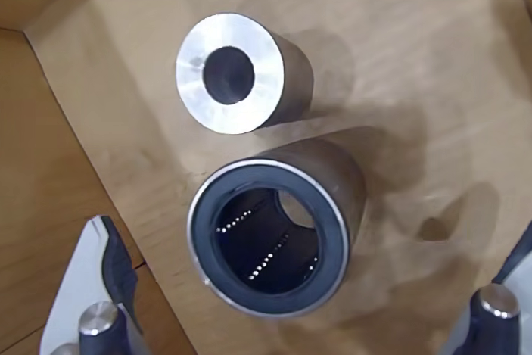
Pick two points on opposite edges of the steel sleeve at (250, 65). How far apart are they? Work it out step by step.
Physical span: about 3.7 cm
Opposite edges: (212, 130), (271, 31)
Apparent span = sqrt((271 - 212)^2 + (130 - 31)^2) = 115 px
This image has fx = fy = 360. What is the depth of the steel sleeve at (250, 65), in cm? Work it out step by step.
Distance = focal length * physical span / apparent span = 360 * 3.7 / 115 = 11.6 cm
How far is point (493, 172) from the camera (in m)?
0.15
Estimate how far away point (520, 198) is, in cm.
15.1
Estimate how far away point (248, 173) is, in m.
0.10
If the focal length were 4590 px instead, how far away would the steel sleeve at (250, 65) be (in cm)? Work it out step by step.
Distance = focal length * physical span / apparent span = 4590 * 3.7 / 115 = 147.7 cm
